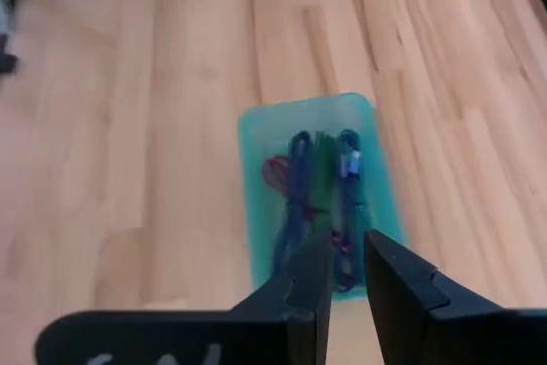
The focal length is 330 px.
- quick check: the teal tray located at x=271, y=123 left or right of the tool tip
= left
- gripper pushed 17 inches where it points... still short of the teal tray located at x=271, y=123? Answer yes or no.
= No.
